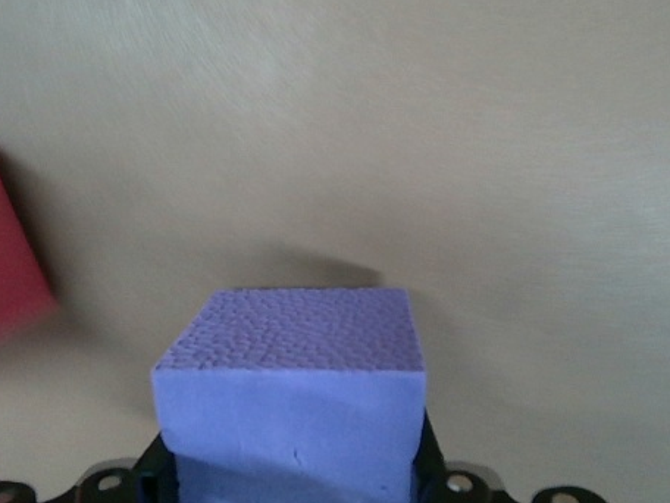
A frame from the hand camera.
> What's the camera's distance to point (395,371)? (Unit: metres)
0.119 m
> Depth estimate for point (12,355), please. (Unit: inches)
7.9 in
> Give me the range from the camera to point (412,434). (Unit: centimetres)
12.2 cm
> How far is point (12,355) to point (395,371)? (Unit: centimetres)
15.2 cm
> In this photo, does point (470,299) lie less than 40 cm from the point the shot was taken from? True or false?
true
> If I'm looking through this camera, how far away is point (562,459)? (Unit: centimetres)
19.9 cm
